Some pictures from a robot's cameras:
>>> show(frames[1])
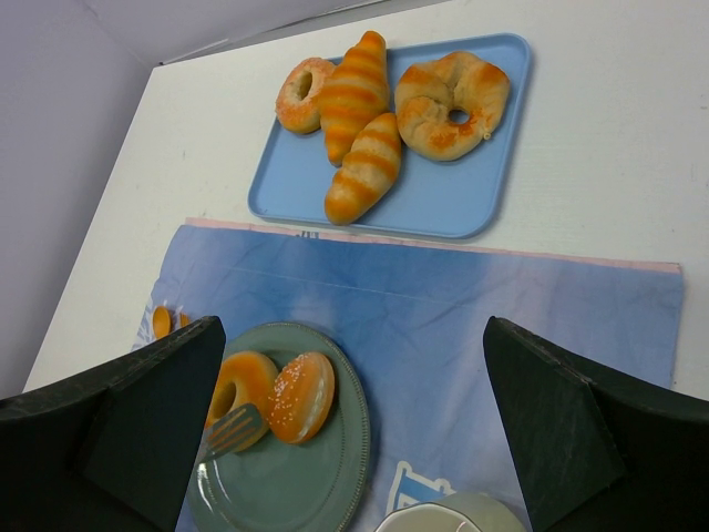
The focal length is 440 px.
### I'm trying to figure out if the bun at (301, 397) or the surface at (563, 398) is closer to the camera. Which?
surface at (563, 398)

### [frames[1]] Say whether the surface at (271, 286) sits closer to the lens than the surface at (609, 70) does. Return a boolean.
false

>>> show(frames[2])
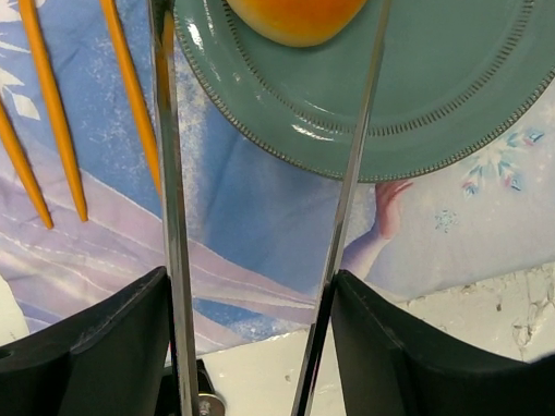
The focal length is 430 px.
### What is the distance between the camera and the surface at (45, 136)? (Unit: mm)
249

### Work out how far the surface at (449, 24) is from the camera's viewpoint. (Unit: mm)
238

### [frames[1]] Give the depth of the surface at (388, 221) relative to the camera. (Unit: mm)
438

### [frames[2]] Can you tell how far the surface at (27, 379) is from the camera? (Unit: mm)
60

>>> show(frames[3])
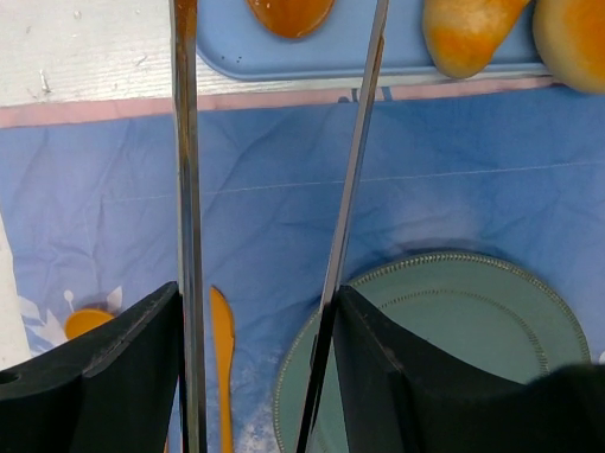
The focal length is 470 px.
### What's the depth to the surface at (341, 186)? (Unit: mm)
296

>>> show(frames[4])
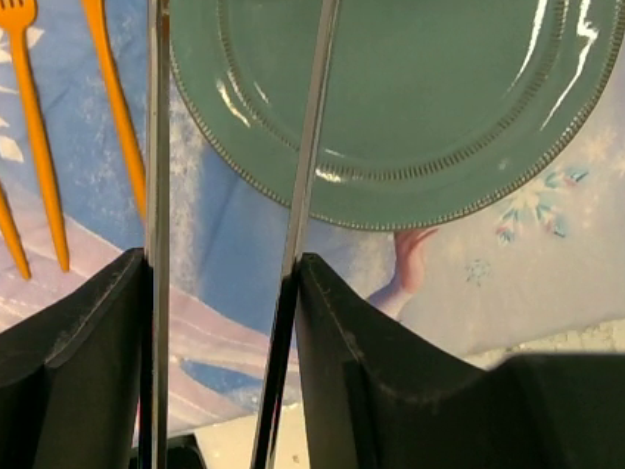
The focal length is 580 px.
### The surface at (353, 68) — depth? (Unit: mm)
289

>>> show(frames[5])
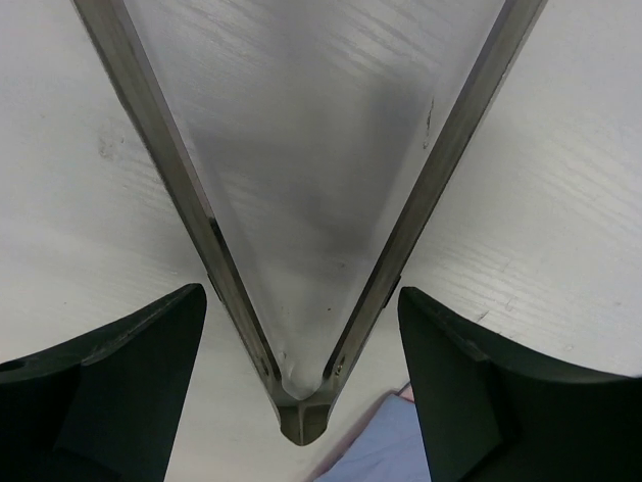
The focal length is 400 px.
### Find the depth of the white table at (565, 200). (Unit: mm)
149

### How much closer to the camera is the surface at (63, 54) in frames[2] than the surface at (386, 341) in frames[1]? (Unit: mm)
158

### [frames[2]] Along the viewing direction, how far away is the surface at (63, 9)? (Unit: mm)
231

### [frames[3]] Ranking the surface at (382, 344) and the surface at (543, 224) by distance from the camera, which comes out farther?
surface at (543, 224)

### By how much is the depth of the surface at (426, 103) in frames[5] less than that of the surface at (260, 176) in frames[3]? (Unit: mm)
160

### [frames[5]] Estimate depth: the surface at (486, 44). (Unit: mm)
122

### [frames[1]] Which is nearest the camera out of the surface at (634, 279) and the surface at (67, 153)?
surface at (634, 279)

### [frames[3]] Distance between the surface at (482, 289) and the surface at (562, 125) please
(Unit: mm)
115

